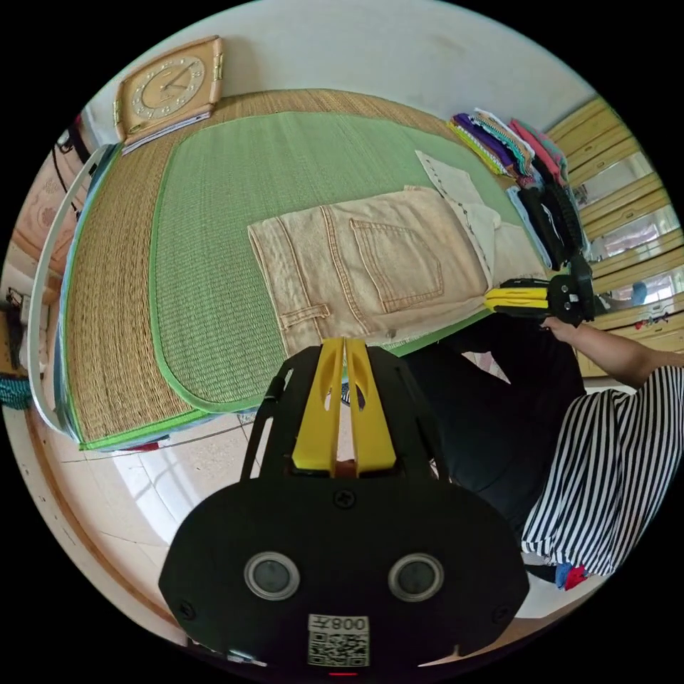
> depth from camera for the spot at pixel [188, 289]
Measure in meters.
0.252 meters.
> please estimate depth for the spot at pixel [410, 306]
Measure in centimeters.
32.6 centimeters.
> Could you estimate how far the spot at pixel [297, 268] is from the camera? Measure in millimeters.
297 millimeters.
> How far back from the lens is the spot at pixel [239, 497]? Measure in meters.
0.045 meters.
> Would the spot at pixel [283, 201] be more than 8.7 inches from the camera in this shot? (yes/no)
Yes.
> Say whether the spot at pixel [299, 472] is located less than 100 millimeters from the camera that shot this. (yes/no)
Yes.
